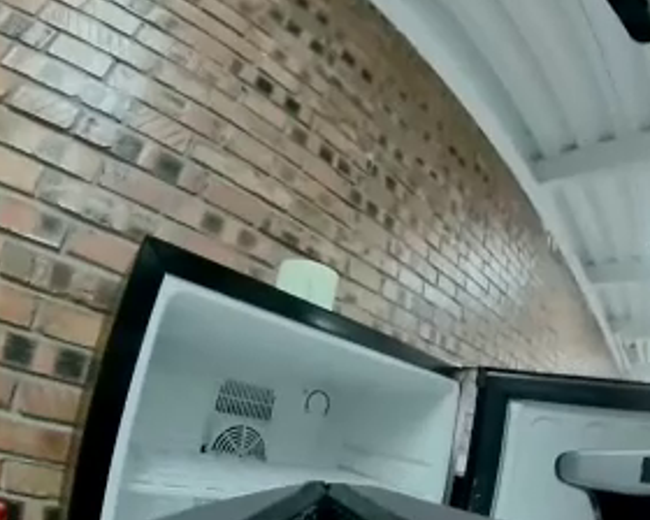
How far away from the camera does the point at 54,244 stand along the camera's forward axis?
1.470 ft

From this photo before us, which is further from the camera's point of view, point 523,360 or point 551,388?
point 523,360

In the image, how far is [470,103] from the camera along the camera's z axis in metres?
1.497

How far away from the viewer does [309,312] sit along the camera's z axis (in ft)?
0.977

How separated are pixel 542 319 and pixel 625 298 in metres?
2.854

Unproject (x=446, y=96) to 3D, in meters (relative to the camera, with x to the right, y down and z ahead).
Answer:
(0.485, -0.670, 1.355)

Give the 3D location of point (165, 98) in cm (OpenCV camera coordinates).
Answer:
(-28.9, -30.6, 60.5)

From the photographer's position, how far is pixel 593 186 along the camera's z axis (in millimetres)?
2178

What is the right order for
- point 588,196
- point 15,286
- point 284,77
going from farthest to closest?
point 588,196
point 284,77
point 15,286

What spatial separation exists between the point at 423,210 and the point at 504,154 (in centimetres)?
94.6

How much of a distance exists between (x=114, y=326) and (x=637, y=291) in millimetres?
4733

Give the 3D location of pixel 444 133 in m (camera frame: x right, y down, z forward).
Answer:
(0.440, -0.478, 1.269)

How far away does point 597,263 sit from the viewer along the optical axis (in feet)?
9.868

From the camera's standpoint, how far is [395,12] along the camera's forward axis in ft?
4.035

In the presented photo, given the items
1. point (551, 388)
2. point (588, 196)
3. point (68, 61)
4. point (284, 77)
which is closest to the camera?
point (551, 388)

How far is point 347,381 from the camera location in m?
0.487

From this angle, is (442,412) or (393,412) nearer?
(442,412)

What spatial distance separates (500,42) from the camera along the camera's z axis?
5.056 ft

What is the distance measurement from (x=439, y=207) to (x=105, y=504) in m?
1.164

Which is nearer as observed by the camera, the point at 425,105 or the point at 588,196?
the point at 425,105

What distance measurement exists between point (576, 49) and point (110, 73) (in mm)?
1943

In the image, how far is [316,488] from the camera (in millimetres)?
93

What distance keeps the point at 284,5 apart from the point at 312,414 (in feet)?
3.214
